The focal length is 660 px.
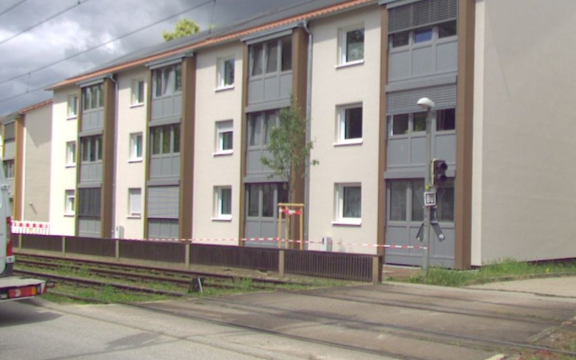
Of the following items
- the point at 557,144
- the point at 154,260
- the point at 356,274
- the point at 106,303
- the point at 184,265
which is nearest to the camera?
the point at 106,303

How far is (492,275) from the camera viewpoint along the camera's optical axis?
51.2 ft

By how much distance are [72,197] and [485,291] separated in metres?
29.4

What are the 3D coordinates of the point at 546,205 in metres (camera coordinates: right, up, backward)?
(8.47, -0.80, -20.81)

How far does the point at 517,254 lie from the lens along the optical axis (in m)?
19.4

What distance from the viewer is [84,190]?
35.5m

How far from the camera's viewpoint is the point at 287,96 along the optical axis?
940 inches

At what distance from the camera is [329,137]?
2272 cm

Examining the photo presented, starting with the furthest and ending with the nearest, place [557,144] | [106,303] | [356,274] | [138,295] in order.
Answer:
[557,144] → [356,274] → [138,295] → [106,303]

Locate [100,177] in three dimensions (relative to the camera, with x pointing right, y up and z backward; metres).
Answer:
(-9.39, 0.12, -34.15)

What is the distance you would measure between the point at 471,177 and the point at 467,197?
600mm

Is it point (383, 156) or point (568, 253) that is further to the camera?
point (568, 253)

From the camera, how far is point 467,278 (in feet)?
48.1

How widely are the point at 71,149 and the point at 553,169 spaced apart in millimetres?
27115

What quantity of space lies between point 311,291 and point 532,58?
12.4 metres

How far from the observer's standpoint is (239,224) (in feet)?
85.9

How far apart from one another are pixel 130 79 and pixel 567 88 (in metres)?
20.7

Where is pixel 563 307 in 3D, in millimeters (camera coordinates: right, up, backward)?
(4324, -1950, -9944)

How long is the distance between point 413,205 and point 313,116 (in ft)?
18.2

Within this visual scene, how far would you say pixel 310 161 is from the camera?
76.5ft

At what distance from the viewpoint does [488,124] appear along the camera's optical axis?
18.4 m

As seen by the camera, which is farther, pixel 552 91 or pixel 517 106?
pixel 552 91

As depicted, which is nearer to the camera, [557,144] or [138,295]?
[138,295]
